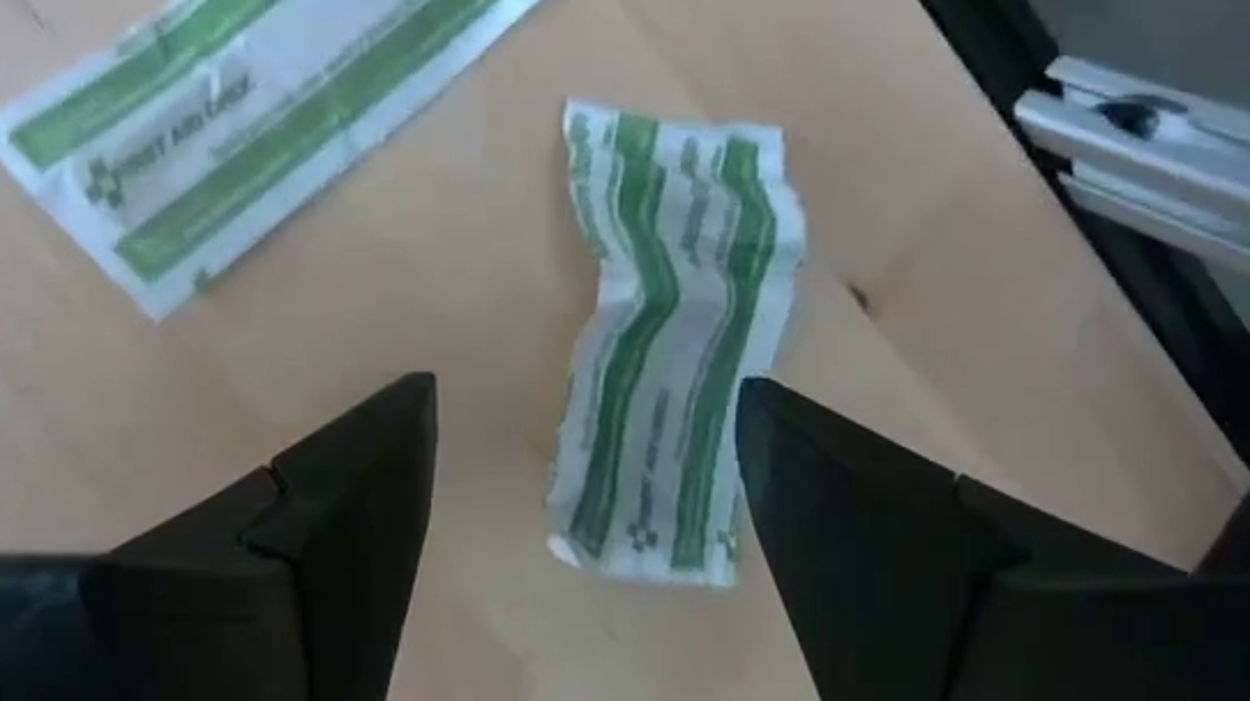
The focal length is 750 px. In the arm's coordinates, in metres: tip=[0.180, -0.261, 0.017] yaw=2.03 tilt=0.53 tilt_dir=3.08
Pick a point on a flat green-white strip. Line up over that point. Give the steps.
Flat green-white strip: pixel (280, 74)
Spot straight below the gripper: (571, 417)
Gap right in the picture ~ -0.046 m
Gap up in the picture ~ 0.051 m
Picture right, in the arm's axes = (cos(yaw), sin(yaw)) = (cos(2.03), sin(2.03)) = (-0.443, 0.896)
Picture up, in the arm's axes = (-sin(yaw), cos(yaw)) = (-0.896, -0.443)
Move = gap right * picture right + gap up * picture up = -0.046 * (-0.443, 0.896) + 0.051 * (-0.896, -0.443) = (-0.025, -0.064) m
New position = tip + move = (0.180, -0.261) + (-0.025, -0.064) = (0.155, -0.325) m
Distance to move = sqrt((-0.025)**2 + (-0.064)**2) = 0.069 m
Already lined up (within 0.02 m)? 0.069 >= 0.02, so no
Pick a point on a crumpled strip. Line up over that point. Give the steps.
Crumpled strip: pixel (674, 333)
Spot straight below the gripper: (571, 417)
Gap right in the picture ~ 0.017 m
Gap up in the picture ~ 0.014 m
Picture right, in the arm's axes = (cos(yaw), sin(yaw)) = (cos(2.03), sin(2.03)) = (-0.443, 0.896)
Picture up, in the arm's axes = (-sin(yaw), cos(yaw)) = (-0.896, -0.443)
Move = gap right * picture right + gap up * picture up = 0.017 * (-0.443, 0.896) + 0.014 * (-0.896, -0.443) = (-0.020, 0.009) m
New position = tip + move = (0.180, -0.261) + (-0.020, 0.009) = (0.160, -0.252) m
Distance to move = sqrt((-0.020)**2 + 0.009**2) = 0.022 m
Already lined up (within 0.02 m)? 0.022 >= 0.02, so no
